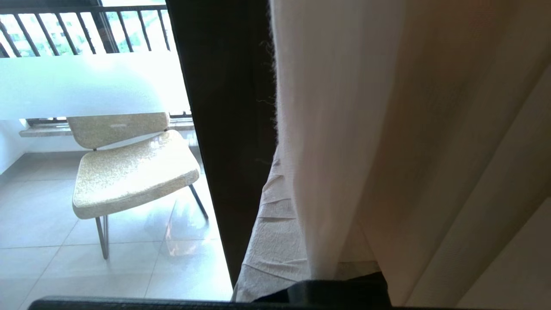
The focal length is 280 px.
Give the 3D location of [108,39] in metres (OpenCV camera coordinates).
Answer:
(-1.118, -0.793, 1.818)

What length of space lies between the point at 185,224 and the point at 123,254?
14.24 inches

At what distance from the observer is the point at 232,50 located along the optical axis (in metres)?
0.321

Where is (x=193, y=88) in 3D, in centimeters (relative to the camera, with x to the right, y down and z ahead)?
(-10.5, -8.9, 34.7)

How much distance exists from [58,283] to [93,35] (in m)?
1.494

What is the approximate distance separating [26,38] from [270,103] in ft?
7.399

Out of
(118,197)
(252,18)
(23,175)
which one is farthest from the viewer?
(23,175)

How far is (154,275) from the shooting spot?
57.55 inches

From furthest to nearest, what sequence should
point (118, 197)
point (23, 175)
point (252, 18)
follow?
1. point (23, 175)
2. point (118, 197)
3. point (252, 18)

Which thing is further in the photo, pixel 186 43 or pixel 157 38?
pixel 157 38

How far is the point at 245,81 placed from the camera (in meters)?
0.343

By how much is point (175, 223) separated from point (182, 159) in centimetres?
43.5

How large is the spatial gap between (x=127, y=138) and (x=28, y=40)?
37.15 inches

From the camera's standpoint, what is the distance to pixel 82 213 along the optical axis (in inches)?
51.16

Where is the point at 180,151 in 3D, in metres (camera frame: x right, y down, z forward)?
(-0.566, -0.045, 1.627)

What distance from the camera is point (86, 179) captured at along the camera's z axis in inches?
57.01

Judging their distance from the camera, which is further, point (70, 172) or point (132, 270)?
point (70, 172)

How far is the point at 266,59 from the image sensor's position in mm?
329

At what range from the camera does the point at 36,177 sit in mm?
2031

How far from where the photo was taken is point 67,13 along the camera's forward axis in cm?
170.7

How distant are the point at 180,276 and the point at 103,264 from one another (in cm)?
45.4

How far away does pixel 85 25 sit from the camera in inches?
69.01

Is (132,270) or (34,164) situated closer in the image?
(132,270)
